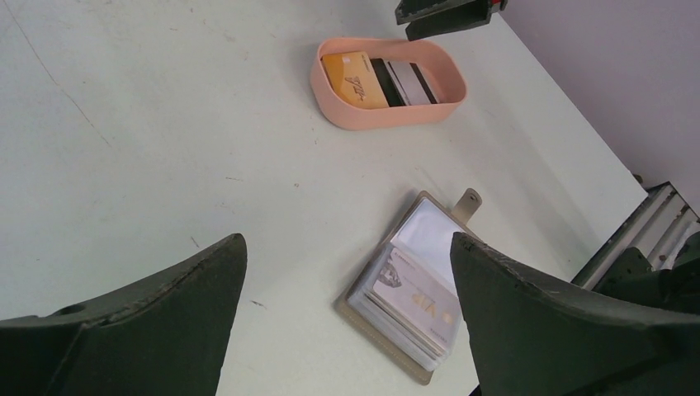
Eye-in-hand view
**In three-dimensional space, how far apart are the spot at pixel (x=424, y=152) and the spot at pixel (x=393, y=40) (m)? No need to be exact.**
Roughly 0.14 m.

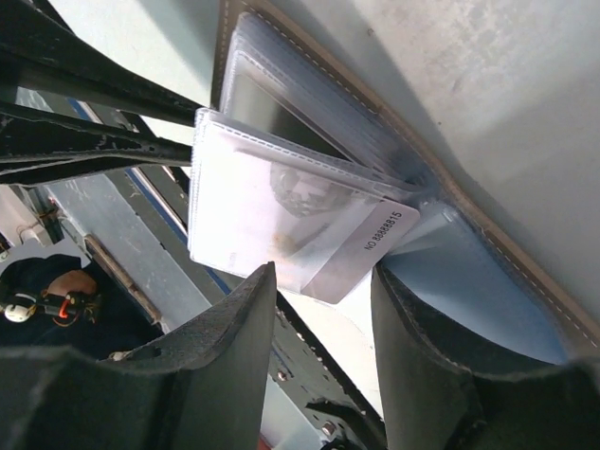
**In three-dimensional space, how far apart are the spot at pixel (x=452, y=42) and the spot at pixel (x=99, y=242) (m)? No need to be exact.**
Roughly 0.62 m.

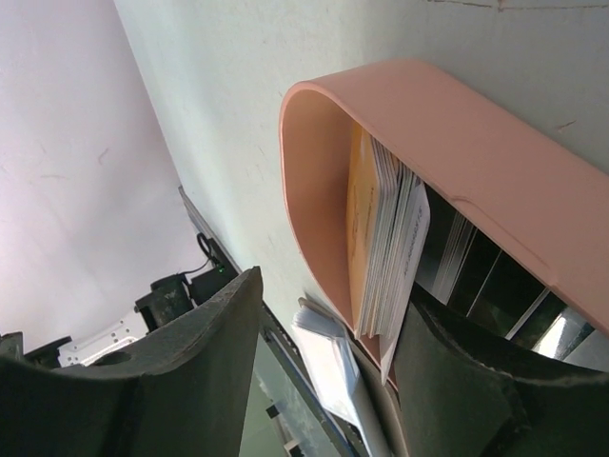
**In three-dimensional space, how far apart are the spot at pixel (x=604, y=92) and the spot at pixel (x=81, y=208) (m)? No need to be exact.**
Roughly 0.92 m.

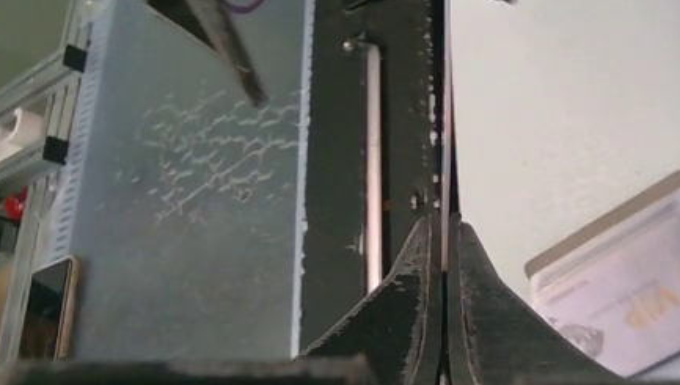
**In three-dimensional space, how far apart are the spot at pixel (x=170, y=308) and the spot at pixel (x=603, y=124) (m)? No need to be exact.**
Roughly 0.39 m.

